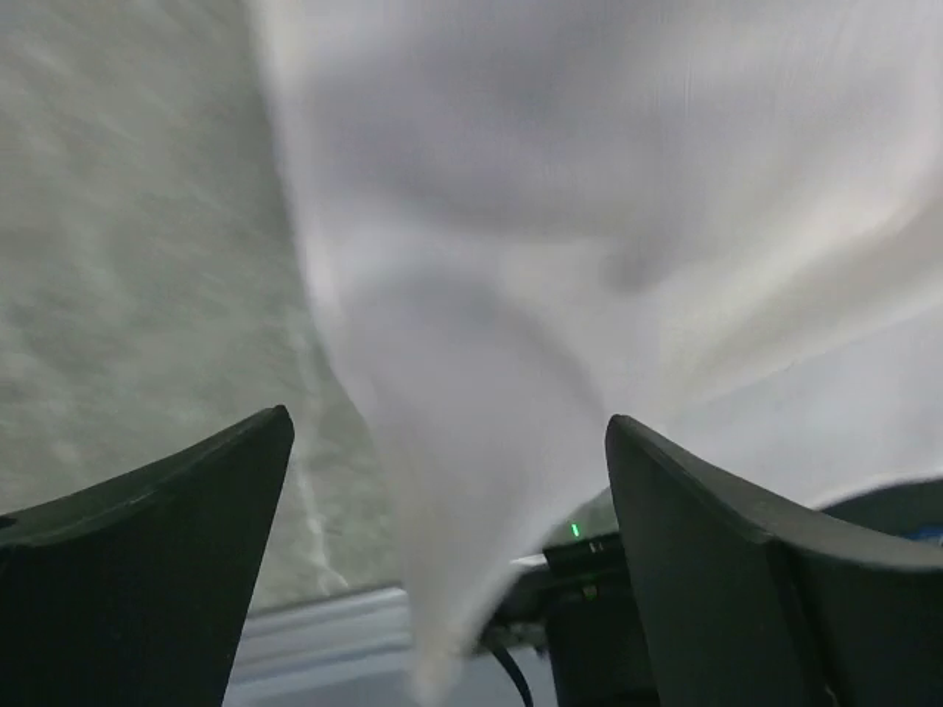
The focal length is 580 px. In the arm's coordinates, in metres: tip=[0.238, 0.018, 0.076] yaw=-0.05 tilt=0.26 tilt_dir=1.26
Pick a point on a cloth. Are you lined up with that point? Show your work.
Cloth: at (659, 212)
Going straight down, the gripper lands at: (441, 293)
Offset right in the image: about 0.072 m
Offset up in the image: about 0.030 m
Image right, in the arm's axes = (cos(yaw), sin(yaw)) = (cos(-0.05), sin(-0.05)) = (0.999, -0.050)
Image up, in the arm's axes = (-sin(yaw), cos(yaw)) = (0.050, 0.999)
Move = offset right * image right + offset up * image up = 0.072 * (0.999, -0.050) + 0.030 * (0.050, 0.999) = (0.073, 0.026) m
Target = tip + move = (0.238, 0.018) + (0.073, 0.026) = (0.311, 0.044) m
Length of the move = sqrt(0.073^2 + 0.026^2) = 0.077 m
Lined up (within 0.02 m)? 0.077 >= 0.02, so no
